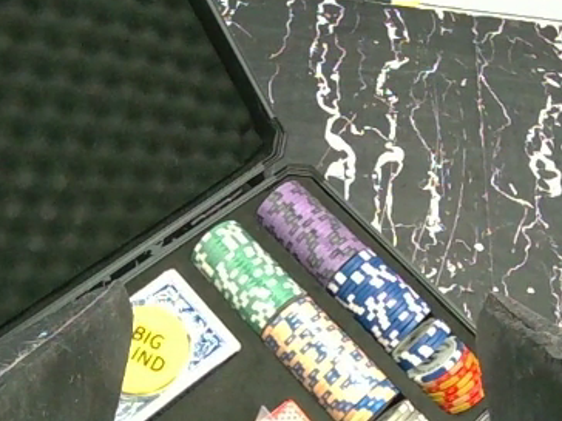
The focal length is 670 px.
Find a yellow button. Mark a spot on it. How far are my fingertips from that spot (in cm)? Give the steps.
Where the fingertips would meet: at (298, 306), depth ≈ 14.9 cm
Yellow button: at (159, 340), depth ≈ 36.8 cm
Forward = object depth − fingertip depth = 36.8 − 14.9 = 21.9 cm
Right of the fingertips ≈ -8.0 cm
Down from the fingertips ≈ 4.5 cm
Straight-line distance = √(forward² + right² + down²) = √(21.9² + (-8.0)² + 4.5²) = 23.7 cm
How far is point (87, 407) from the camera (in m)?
0.122
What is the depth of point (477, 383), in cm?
38.6
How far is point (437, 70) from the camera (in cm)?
59.4
